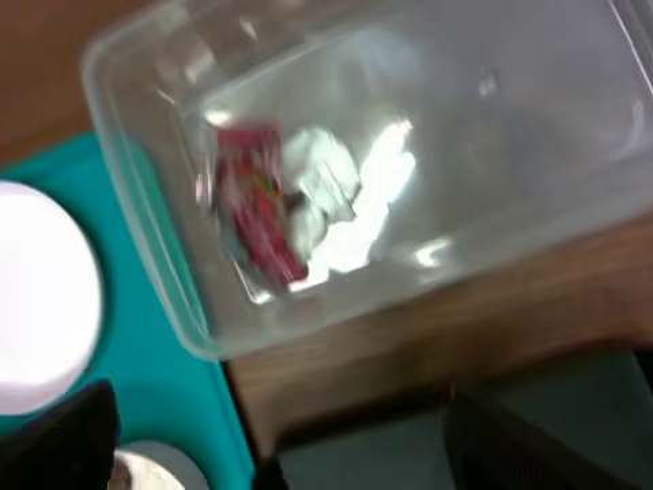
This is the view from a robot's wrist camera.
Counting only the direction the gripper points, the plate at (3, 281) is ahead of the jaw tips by 246 mm.
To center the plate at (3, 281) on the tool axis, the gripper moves 232 mm left and 109 mm down.
